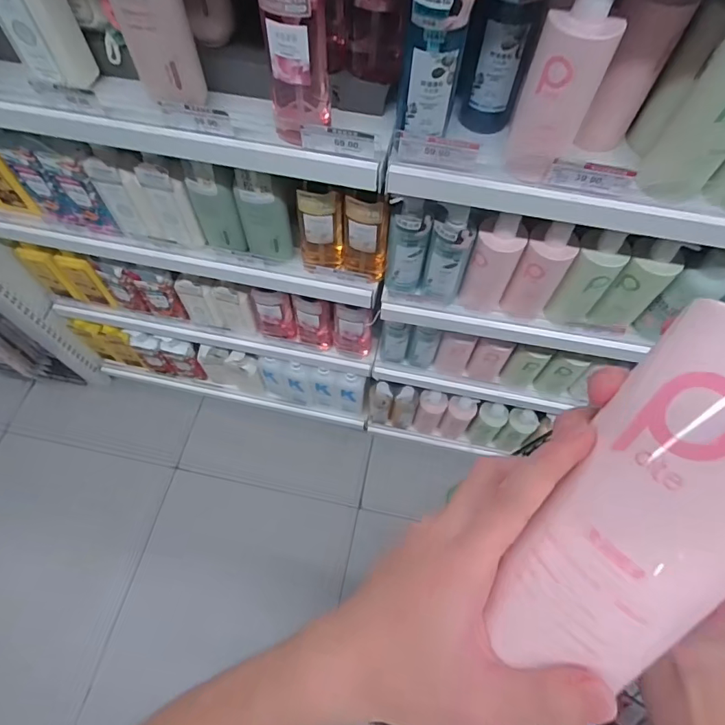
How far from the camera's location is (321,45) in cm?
54.1

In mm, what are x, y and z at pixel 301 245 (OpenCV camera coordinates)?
(-117, -227, 890)

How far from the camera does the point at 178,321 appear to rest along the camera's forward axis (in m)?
1.256

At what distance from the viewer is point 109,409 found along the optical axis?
5.903 ft

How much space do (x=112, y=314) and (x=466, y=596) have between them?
1.357 metres

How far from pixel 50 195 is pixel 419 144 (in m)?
0.761

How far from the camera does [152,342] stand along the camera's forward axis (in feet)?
4.455

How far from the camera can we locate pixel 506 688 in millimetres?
186

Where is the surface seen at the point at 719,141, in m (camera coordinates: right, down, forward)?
(0.409, -0.254, 0.528)

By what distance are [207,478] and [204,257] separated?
102.8 centimetres

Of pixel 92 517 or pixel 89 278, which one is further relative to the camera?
pixel 92 517

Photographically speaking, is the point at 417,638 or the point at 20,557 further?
the point at 20,557

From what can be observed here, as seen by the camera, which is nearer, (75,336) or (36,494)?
(75,336)

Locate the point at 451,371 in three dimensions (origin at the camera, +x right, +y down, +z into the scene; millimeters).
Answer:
(230, 23, 1190)

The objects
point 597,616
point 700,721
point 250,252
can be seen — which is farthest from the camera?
point 250,252

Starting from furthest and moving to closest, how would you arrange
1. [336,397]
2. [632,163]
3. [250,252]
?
[336,397]
[250,252]
[632,163]

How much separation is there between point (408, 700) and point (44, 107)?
33.90 inches

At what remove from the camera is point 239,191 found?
30.32 inches

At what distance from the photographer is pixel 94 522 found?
1952 millimetres

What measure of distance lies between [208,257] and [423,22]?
1.990 ft

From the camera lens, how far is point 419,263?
82.8 centimetres

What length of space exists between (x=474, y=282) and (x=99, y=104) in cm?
64.3

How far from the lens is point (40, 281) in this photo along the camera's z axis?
3.983 ft
